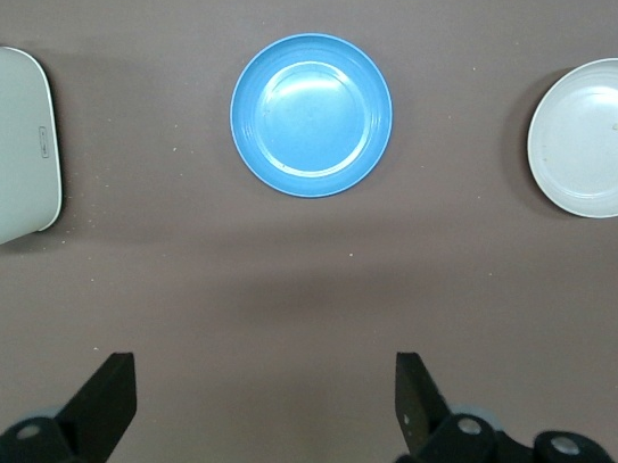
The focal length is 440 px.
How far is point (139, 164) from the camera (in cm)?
57.6
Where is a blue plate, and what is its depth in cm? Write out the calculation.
Pixel: (310, 105)
Opposite edges: (253, 172), (368, 57)
Apparent size = sqrt((368 - 253)^2 + (172 - 57)^2) = 163 px
True size ≈ 20.0 cm
Depth = focal length * true size / apparent size = 440 * 20.0 / 163 = 54.0 cm
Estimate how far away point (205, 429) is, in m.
0.64
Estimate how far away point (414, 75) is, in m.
0.56
